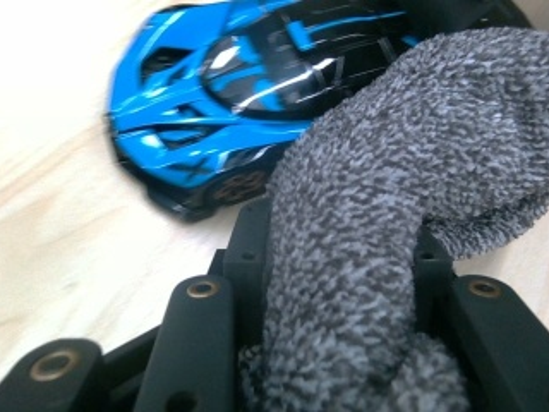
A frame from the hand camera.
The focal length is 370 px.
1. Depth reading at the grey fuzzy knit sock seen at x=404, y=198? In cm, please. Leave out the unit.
6.7
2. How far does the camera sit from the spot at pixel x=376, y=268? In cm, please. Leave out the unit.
6.0
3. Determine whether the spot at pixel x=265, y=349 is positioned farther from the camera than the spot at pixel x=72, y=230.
no
